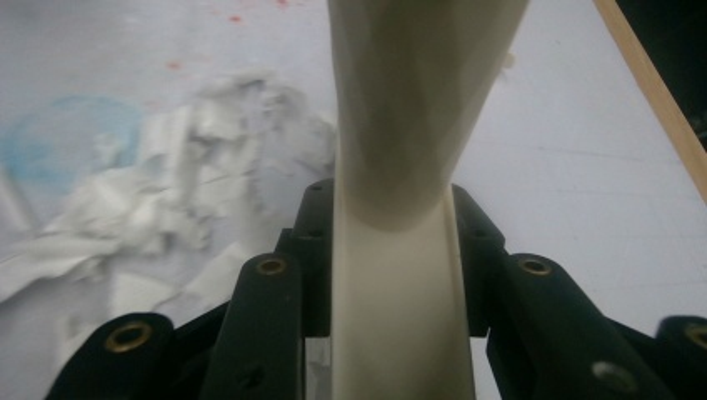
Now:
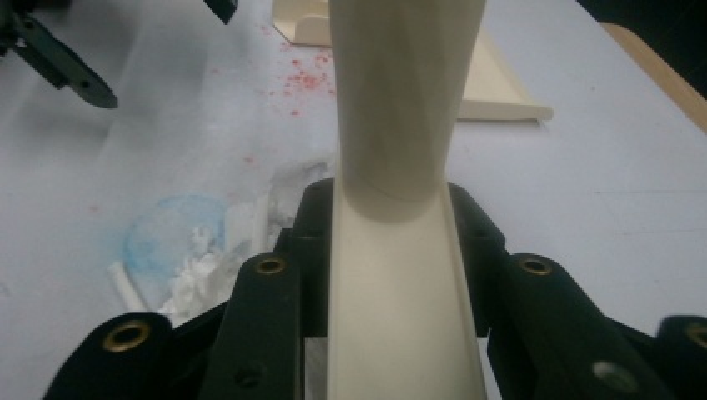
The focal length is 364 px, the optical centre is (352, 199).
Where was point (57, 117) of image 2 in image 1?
out of view
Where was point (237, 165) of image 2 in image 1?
[159, 70]
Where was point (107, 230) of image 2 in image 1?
out of view
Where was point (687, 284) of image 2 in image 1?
[600, 242]
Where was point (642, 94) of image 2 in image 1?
[603, 56]
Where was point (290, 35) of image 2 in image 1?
out of view
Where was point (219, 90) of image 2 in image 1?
out of view
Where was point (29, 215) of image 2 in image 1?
out of view
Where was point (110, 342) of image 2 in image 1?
on the gripper
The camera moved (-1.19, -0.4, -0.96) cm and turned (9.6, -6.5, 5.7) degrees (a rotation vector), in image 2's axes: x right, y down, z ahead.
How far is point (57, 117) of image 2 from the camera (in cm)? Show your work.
In image 1: out of view, so can't triangulate
Estimated depth ≈ 18.0 cm
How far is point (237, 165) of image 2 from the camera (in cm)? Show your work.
In image 1: (159, 70)
Lens distortion: small
Corrected for the turn = (159, 70) rotated by (-9.6, 6.5, -5.7) degrees = (207, 156)
Parallax in x = 207 − 237 = -30 px
Pixels from centre = 207 − 352 = -145 px
Depth = (focal length × move right − pixels from centre × move ahead) / parallax = (364 × (-1.19) − (-145) × (-0.96)) / (-30) = (-433.16 − 139.2) / (-30) = -572.36 / (-30) = 19.1 cm
